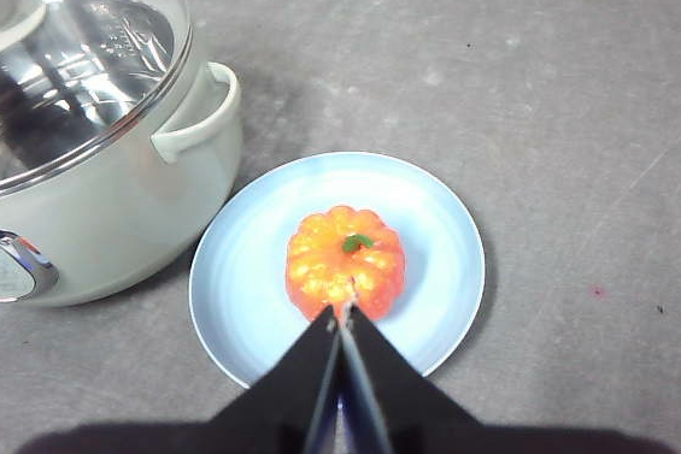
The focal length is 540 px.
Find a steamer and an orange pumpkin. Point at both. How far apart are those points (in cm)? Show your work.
Steamer: pixel (91, 210), depth ≈ 31.7 cm
Orange pumpkin: pixel (344, 260), depth ≈ 33.0 cm
Offset across the image ≈ 15.0 cm
Depth offset = 33.0 - 31.7 = 1.3 cm
Total distance = √(offset across the image² + depth offset²) = √(15.0² + 1.3²) = 15.1 cm
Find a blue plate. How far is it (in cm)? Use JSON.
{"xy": [240, 288], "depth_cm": 38.7}
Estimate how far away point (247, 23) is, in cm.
59.0
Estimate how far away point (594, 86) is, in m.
0.464
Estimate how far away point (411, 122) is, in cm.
47.0
